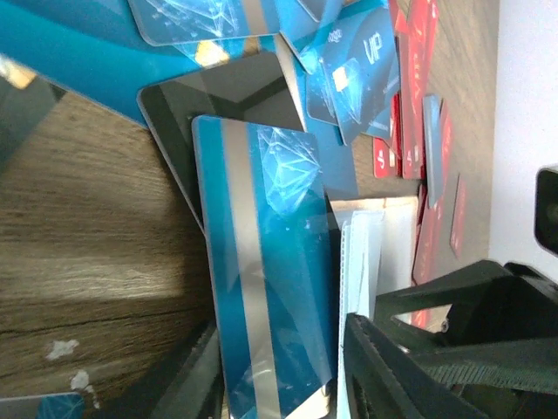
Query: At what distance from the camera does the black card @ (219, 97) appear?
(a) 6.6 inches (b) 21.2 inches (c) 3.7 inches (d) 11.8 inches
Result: c
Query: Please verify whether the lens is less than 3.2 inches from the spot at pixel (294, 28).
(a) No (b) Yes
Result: a
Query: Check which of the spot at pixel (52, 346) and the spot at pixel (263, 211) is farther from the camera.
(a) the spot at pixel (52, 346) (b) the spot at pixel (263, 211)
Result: b
